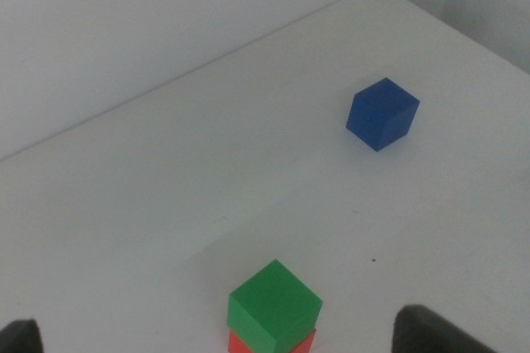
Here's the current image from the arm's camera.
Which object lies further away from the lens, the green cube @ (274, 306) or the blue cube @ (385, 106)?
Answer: The blue cube
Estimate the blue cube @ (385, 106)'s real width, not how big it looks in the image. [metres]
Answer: 0.076 m
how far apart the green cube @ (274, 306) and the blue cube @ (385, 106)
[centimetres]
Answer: 32.6 cm
